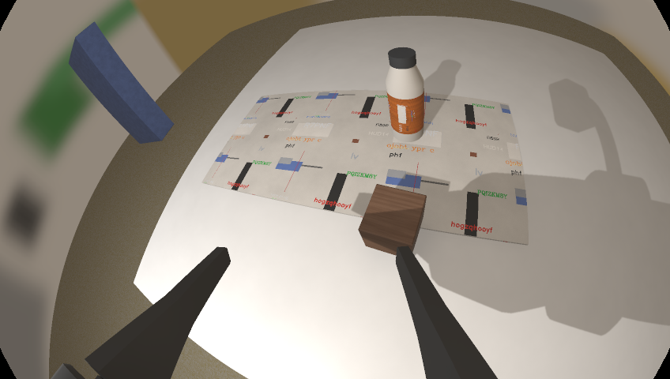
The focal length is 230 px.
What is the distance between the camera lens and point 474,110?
29.4 cm

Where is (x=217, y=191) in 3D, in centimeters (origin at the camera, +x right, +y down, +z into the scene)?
(-19.3, 0.3, 34.7)

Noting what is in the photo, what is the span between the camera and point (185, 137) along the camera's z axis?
5.989ft

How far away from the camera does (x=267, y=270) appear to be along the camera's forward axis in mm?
251

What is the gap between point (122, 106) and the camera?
159.1 centimetres

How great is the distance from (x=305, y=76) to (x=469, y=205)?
423 millimetres

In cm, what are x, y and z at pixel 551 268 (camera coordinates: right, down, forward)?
(23.1, 8.5, 15.9)

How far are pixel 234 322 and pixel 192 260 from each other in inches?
4.89

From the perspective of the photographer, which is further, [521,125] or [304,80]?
[304,80]

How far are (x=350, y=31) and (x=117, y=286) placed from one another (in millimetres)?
2204

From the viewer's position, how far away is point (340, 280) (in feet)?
0.74

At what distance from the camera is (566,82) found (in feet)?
0.91

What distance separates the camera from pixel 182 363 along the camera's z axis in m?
0.74

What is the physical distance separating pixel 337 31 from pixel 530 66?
55.3cm

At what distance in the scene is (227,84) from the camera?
2.21 m

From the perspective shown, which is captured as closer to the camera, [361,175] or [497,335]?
[497,335]

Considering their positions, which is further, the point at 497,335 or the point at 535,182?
the point at 535,182
